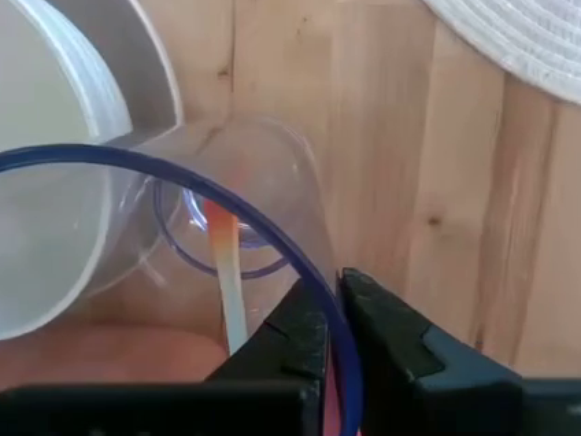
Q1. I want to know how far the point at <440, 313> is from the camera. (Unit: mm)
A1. 221

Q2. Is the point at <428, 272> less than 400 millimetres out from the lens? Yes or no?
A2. yes

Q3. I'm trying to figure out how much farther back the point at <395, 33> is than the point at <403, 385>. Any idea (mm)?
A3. 128

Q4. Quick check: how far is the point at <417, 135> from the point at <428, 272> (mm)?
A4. 67

